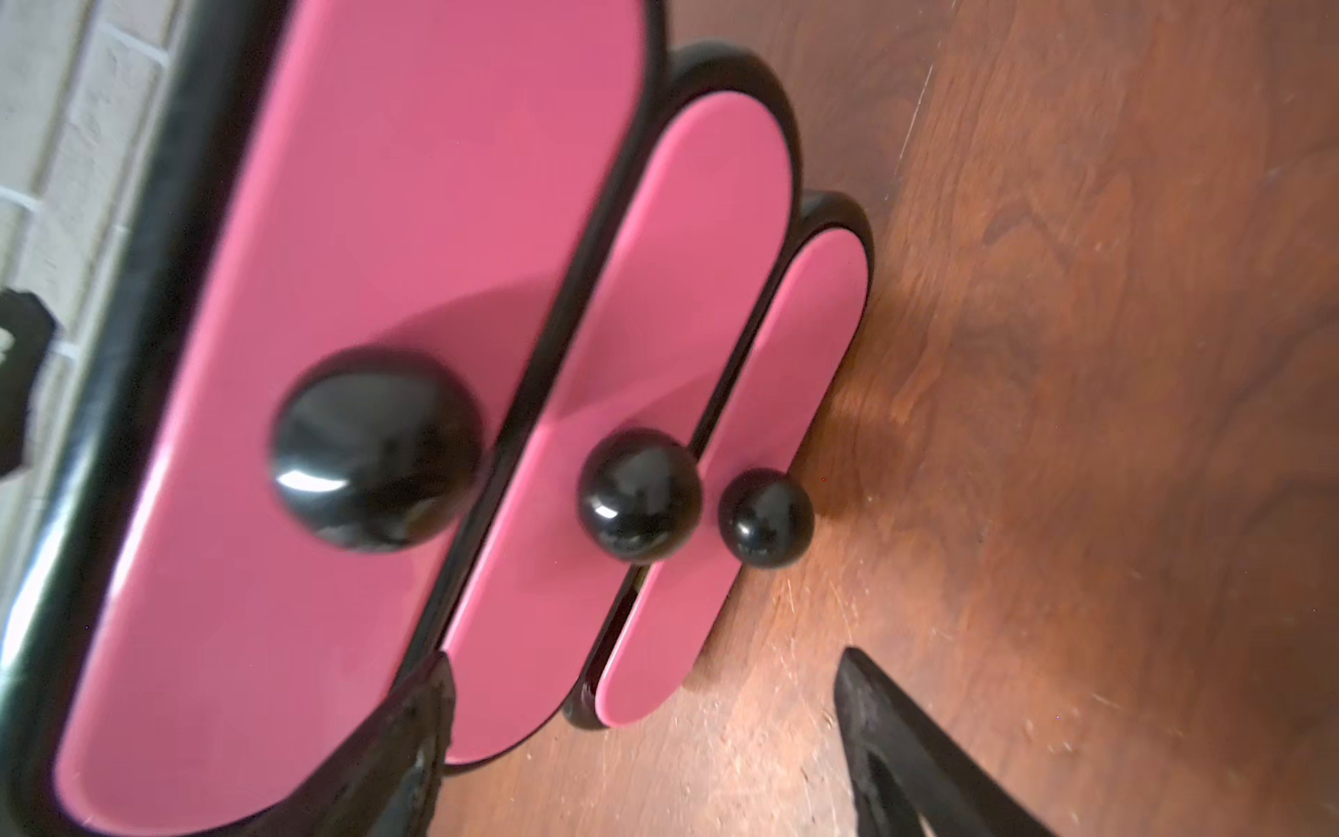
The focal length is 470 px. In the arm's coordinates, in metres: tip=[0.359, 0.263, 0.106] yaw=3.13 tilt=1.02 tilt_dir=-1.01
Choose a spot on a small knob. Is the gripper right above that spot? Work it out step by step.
Small knob: pixel (765, 517)
Spot straight below the gripper: (825, 643)
Error right in the image ≈ 0.001 m
Error up in the image ≈ 0.035 m
Image right, in the arm's axes = (cos(yaw), sin(yaw)) = (cos(3.13), sin(3.13)) = (-1.000, 0.012)
Image up, in the arm's axes = (-sin(yaw), cos(yaw)) = (-0.012, -1.000)
Move = error right * image right + error up * image up = 0.001 * (-1.000, 0.012) + 0.035 * (-0.012, -1.000) = (-0.001, -0.035) m
Goal = tip + move = (0.359, 0.263) + (-0.001, -0.035) = (0.358, 0.228) m
Length of the move = sqrt((-0.001)^2 + (-0.035)^2) = 0.035 m
Lined up (within 0.02 m)? 0.035 >= 0.02, so no
